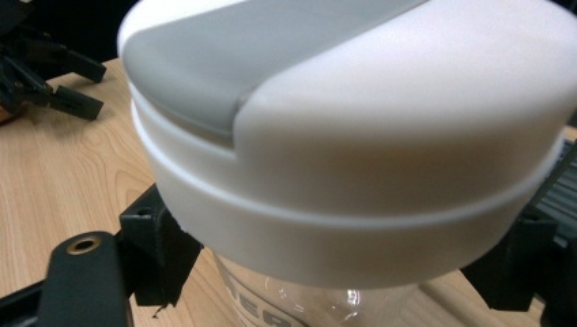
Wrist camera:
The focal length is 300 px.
How much extra depth does the spot at pixel column 27, row 93 have over the spot at pixel column 535, row 235? In metres, please. Tell me briefly. Answer: Roughly 0.194 metres farther from the camera.
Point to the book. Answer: This image doesn't seem to have a book in it.
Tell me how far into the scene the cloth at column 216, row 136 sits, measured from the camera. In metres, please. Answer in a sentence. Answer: I can't see the cloth here.
What's farther from the viewpoint: the spot at pixel column 52, row 41 or the spot at pixel column 113, row 247? Answer in a sentence. Answer: The spot at pixel column 52, row 41, it's more distant.
